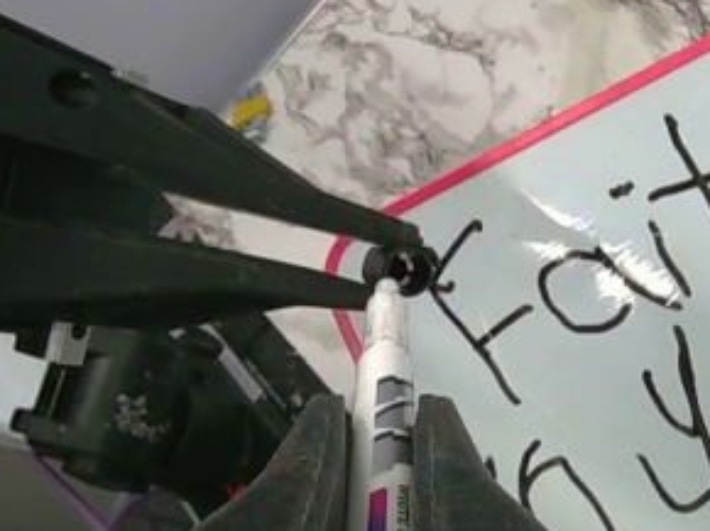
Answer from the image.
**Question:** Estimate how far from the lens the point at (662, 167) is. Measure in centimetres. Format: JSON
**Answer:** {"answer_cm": 35.2}

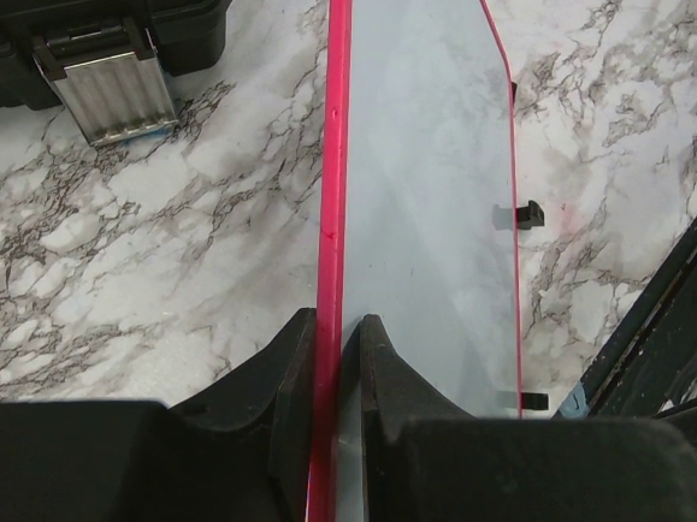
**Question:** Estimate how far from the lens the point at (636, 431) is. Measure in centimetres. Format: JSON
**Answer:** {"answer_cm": 3.3}

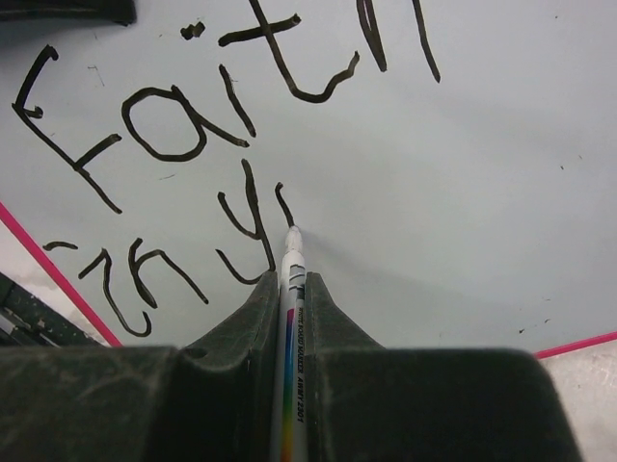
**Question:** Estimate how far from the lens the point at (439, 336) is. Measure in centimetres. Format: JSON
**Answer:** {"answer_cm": 22.9}

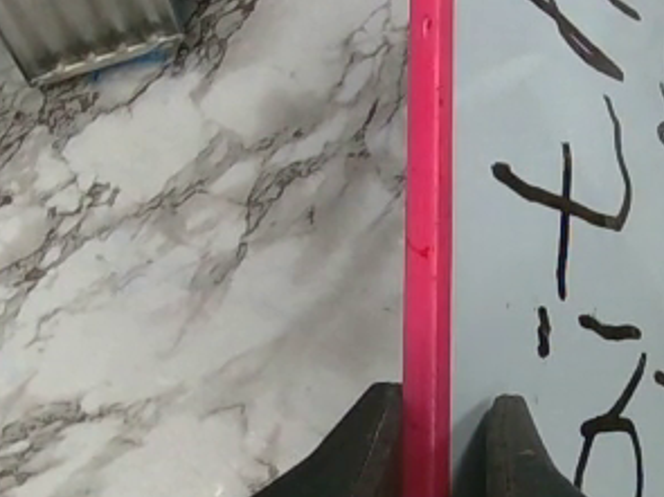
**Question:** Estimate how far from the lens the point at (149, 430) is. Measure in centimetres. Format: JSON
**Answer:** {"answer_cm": 35.6}

